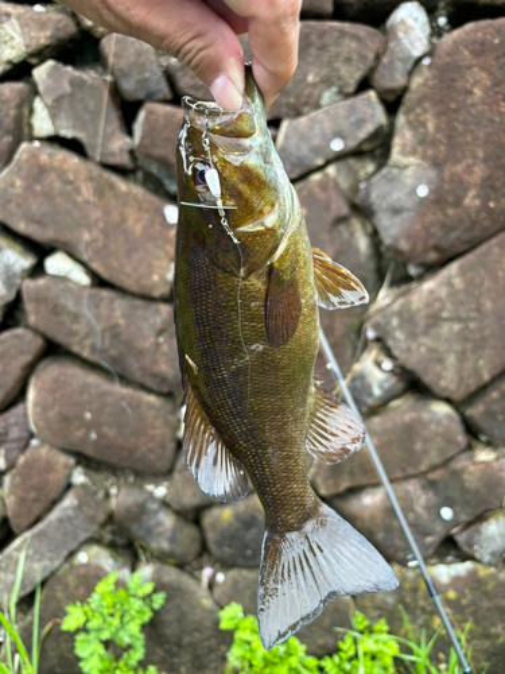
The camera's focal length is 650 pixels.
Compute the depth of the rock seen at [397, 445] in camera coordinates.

The camera is 0.614m from the rock seen at [397, 445].

